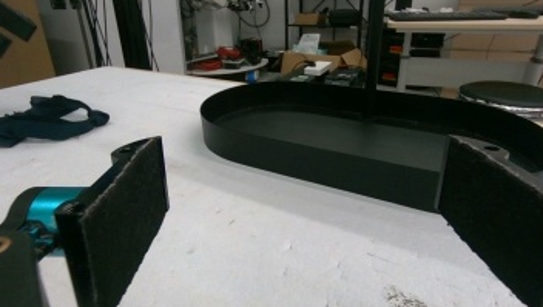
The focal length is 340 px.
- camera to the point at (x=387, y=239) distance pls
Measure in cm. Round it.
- I'd estimate 20 centimetres.
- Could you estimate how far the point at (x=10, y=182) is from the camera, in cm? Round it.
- Somewhere near 26 centimetres.
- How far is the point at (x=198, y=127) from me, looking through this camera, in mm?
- I'd estimate 360 millimetres.
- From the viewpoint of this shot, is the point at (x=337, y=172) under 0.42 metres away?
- yes
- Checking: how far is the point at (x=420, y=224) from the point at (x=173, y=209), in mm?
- About 158 millimetres.
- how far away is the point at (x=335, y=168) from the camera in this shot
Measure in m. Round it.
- I'd estimate 0.24 metres.
